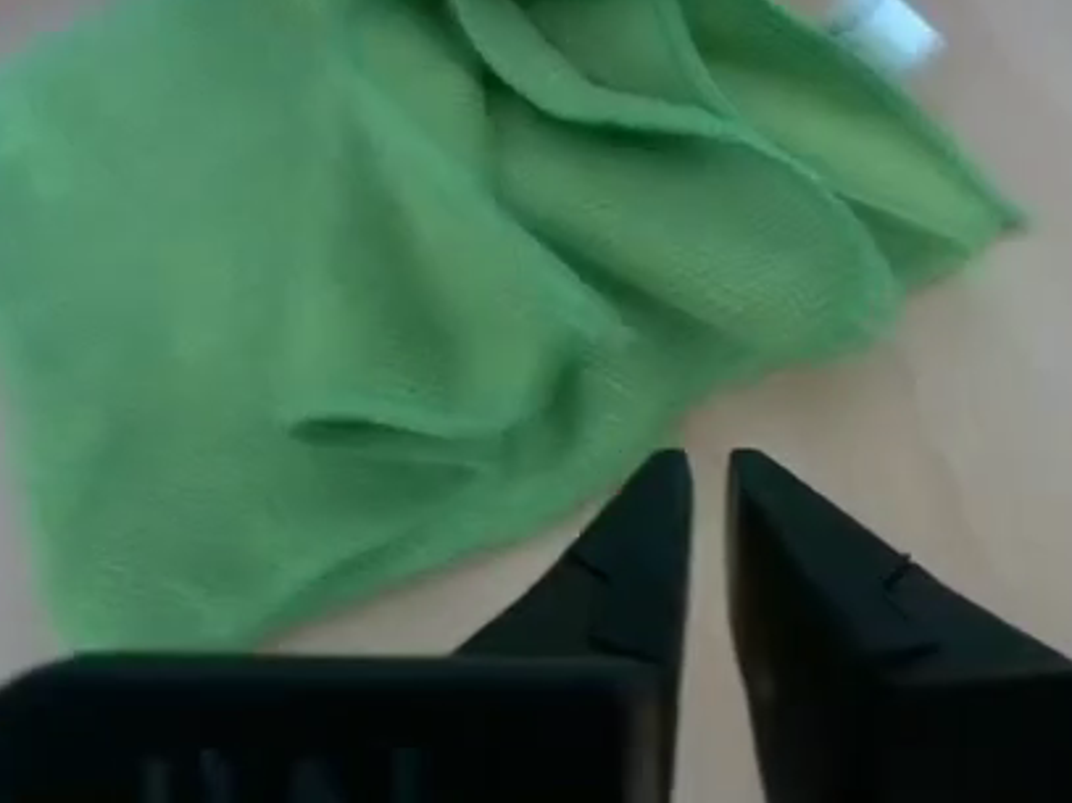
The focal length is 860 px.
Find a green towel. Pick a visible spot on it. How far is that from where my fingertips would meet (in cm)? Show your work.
Where the fingertips would meet: at (708, 494), depth ≈ 11.0 cm
Green towel: at (443, 182), depth ≈ 15.3 cm
Forward = object depth − fingertip depth = 15.3 − 11.0 = 4.3 cm
Right of the fingertips ≈ -4.3 cm
Down from the fingertips ≈ -4.8 cm
Total distance = √(forward² + right² + down²) = √(4.3² + (-4.3)² + (-4.8)²) = 7.7 cm
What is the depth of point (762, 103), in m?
0.167
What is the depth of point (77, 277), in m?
0.183
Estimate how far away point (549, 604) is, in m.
0.066
